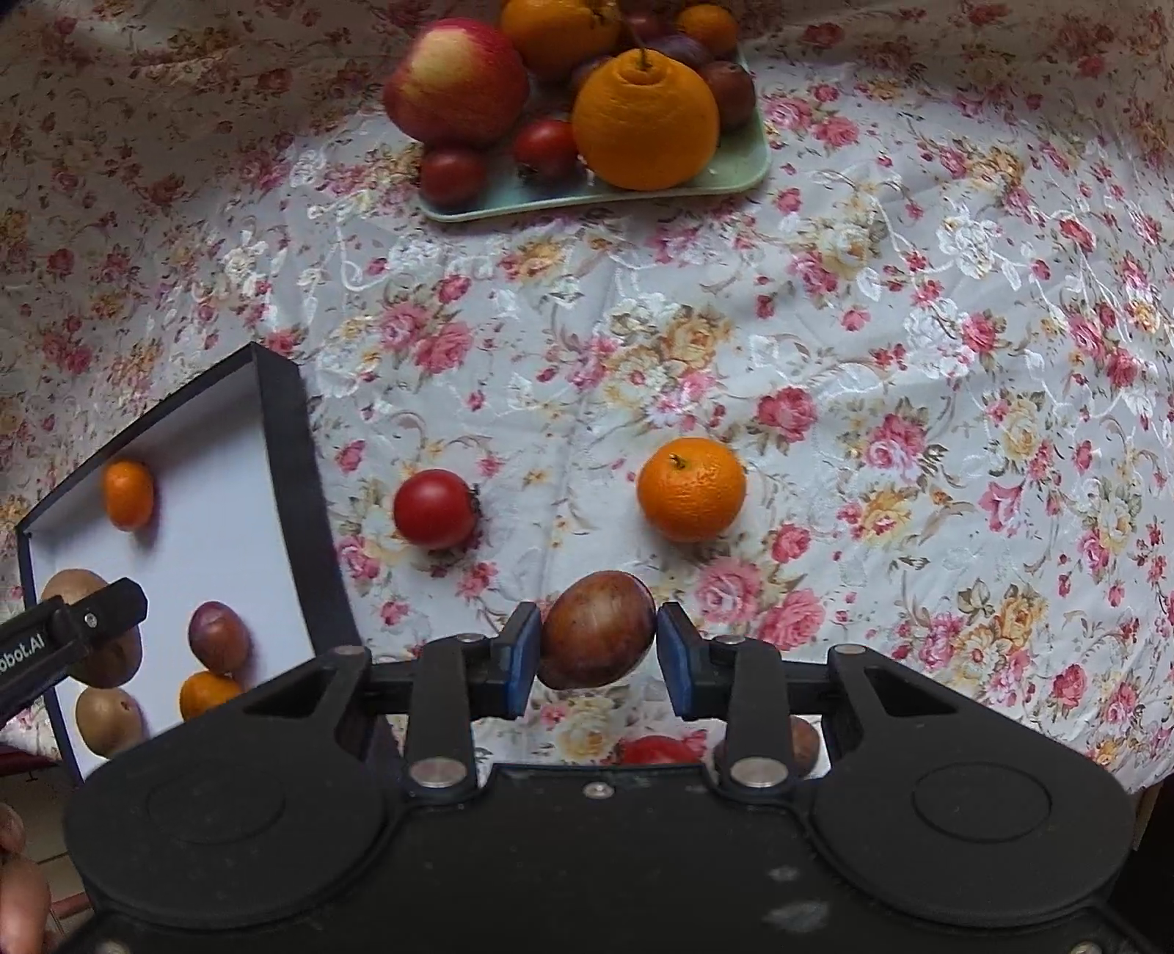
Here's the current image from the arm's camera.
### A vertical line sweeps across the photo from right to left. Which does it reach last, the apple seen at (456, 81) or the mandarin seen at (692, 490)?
the apple

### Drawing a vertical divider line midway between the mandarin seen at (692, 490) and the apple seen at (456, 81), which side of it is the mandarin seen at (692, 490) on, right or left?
right

